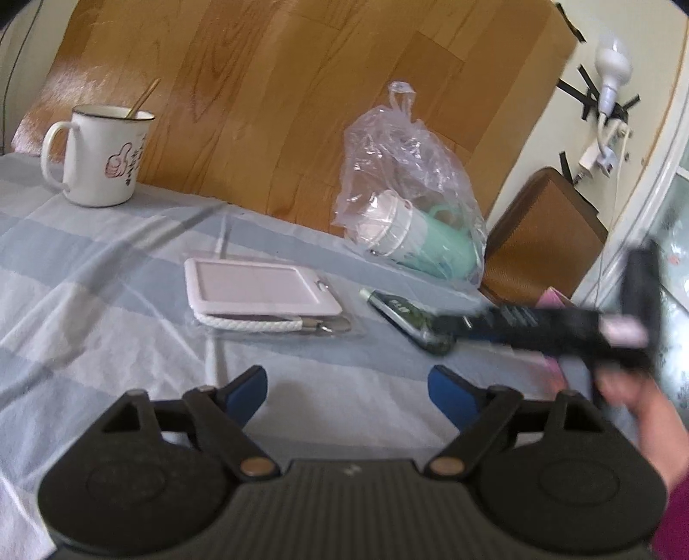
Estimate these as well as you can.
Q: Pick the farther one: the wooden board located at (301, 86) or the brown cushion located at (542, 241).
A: brown cushion
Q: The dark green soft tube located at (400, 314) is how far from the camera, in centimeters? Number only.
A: 26.7
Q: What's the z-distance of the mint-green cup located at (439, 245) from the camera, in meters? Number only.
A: 0.398
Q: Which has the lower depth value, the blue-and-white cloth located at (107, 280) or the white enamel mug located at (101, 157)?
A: blue-and-white cloth
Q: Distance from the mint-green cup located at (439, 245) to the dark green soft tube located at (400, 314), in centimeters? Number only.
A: 16.9
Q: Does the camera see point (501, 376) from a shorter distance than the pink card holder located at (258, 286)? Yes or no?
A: No.
